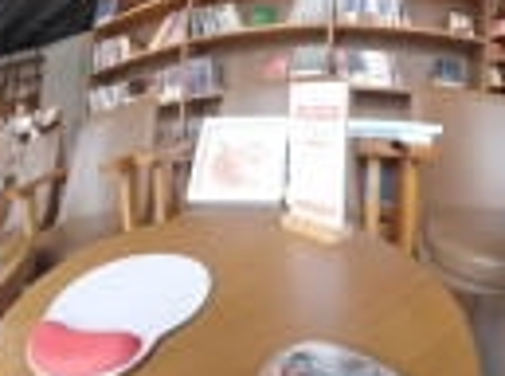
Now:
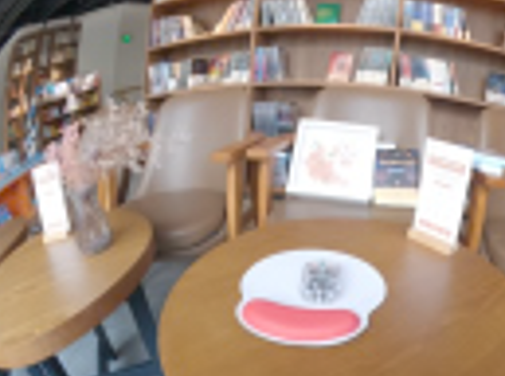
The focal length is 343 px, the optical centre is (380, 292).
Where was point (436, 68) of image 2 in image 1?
[375, 60]
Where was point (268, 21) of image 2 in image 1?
[197, 31]
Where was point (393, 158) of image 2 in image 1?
hidden
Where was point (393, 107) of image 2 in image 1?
hidden
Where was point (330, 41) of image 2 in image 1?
[264, 45]
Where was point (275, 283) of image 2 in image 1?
[84, 301]
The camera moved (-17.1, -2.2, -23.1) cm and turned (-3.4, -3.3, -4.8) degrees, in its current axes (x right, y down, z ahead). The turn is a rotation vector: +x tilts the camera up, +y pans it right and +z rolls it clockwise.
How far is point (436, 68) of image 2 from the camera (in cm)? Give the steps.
Match in image 1: (375, 60)
Lens distortion: too large to triangulate
Depth by eye ≈ 174.3 cm
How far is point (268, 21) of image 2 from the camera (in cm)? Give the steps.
Match in image 1: (197, 31)
Lens distortion: too large to triangulate
Depth by eye ≈ 151.9 cm
